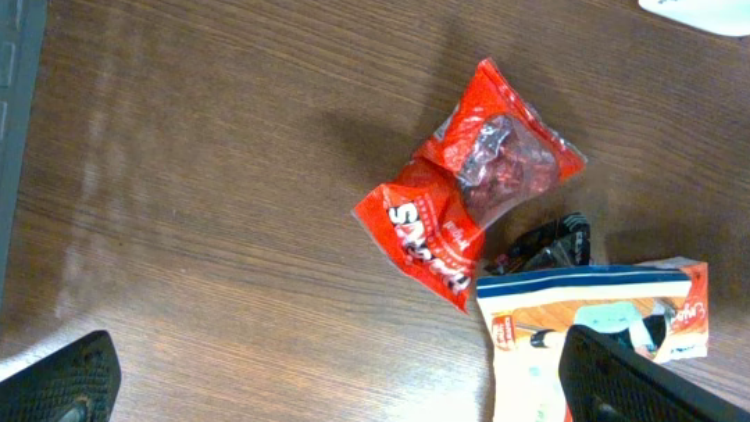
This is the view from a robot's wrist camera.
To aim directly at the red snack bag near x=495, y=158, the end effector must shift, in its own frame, down.
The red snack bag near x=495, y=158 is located 0.244 m from the end effector's fingertips.
